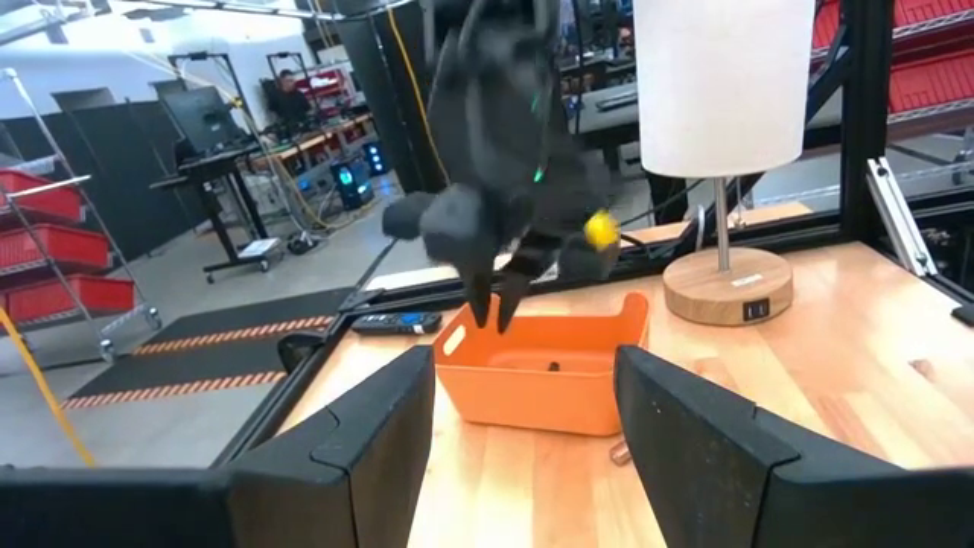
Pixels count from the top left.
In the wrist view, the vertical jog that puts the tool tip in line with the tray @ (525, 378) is 0.165 meters down.
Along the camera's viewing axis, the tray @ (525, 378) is 0.416 meters out.
